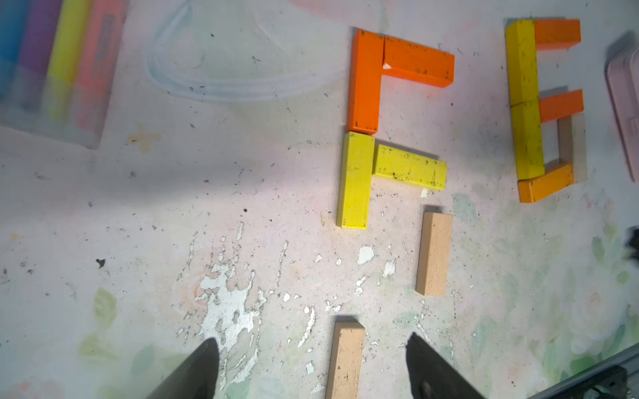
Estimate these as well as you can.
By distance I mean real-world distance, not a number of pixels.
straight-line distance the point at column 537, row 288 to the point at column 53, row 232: 22.0in
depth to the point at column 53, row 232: 6.7in
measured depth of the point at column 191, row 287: 7.9in
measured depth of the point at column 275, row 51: 8.2in
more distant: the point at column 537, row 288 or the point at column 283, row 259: the point at column 537, row 288
